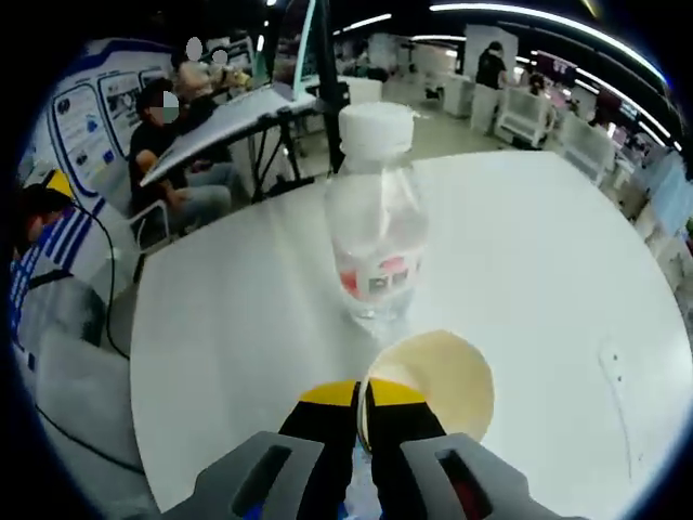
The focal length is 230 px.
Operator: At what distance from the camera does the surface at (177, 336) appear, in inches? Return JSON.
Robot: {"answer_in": 8.1}
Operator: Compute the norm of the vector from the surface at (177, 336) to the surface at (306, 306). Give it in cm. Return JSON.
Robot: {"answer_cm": 17.2}
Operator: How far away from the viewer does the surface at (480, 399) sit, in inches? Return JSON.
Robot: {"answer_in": 3.5}
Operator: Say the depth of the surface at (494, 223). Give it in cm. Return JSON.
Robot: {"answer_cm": 28.2}
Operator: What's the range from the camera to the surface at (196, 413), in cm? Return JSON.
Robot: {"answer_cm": 15.4}
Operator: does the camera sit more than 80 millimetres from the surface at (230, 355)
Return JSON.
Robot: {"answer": true}
